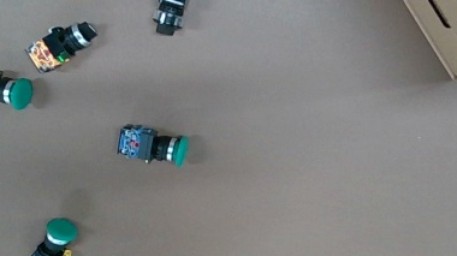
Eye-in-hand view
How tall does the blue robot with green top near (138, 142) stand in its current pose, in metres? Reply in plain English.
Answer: As it sits, the blue robot with green top near (138, 142) is 0.030 m tall.
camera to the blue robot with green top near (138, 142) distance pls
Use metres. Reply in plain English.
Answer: The distance between the camera and the blue robot with green top near (138, 142) comes out to 0.549 m.
